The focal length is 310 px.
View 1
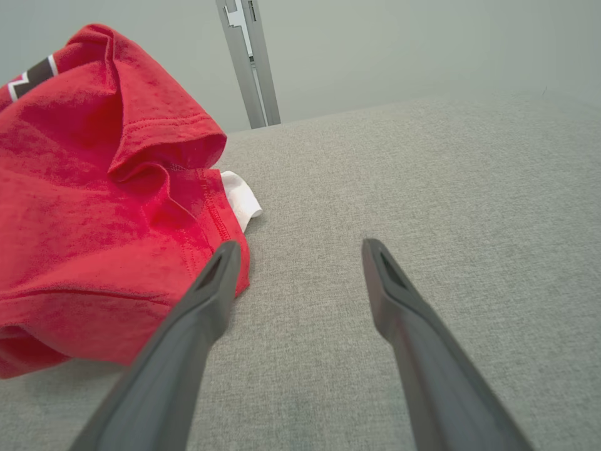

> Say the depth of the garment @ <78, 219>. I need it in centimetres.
16 cm
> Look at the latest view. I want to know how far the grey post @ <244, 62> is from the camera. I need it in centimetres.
65 cm
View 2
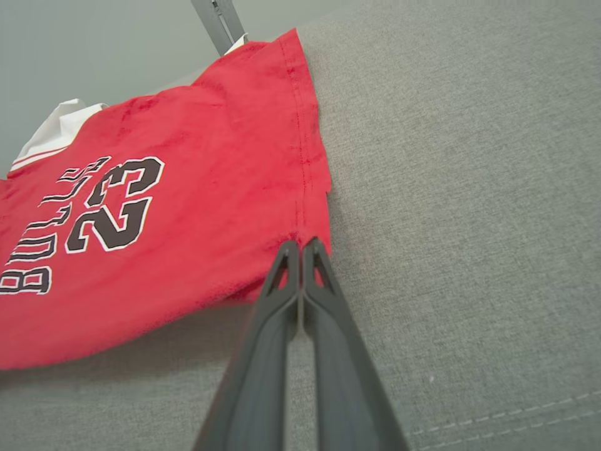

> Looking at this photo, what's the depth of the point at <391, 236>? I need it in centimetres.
17 cm
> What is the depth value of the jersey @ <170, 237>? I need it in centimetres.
21 cm
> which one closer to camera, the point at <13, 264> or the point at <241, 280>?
the point at <241, 280>
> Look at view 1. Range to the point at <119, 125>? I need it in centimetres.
20 cm
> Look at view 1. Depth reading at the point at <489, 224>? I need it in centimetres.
22 cm
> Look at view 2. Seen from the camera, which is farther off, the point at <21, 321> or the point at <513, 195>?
the point at <21, 321>
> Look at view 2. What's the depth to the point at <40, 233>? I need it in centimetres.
26 cm
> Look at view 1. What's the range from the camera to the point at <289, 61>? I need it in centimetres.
66 cm
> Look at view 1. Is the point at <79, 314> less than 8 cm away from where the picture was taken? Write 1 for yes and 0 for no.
0
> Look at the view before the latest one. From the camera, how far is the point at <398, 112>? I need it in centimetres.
40 cm
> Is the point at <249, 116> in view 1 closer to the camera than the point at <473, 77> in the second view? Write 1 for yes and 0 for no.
0
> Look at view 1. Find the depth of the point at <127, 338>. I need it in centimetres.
16 cm
